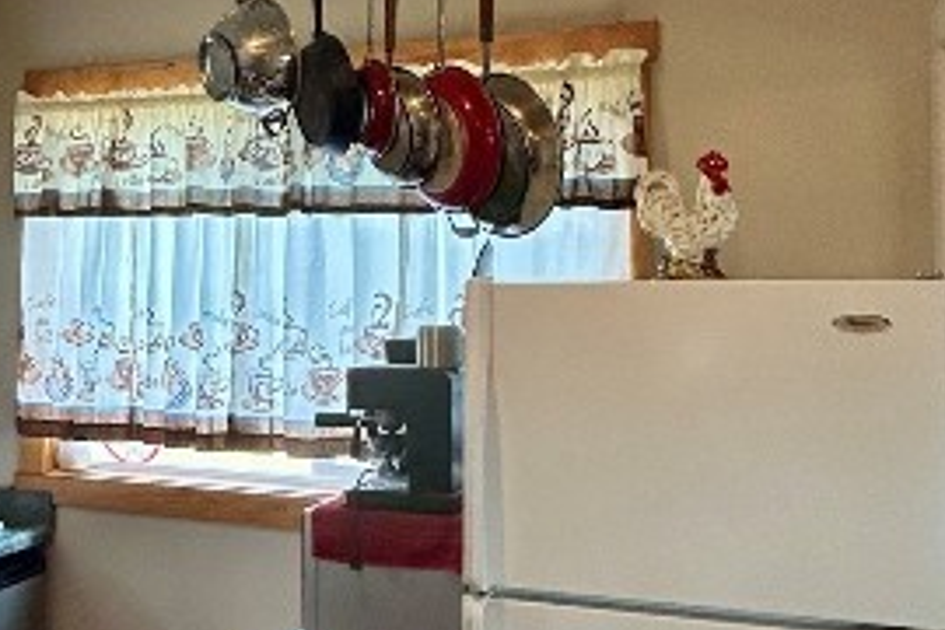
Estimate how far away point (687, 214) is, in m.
1.857
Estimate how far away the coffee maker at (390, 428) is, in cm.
200.8
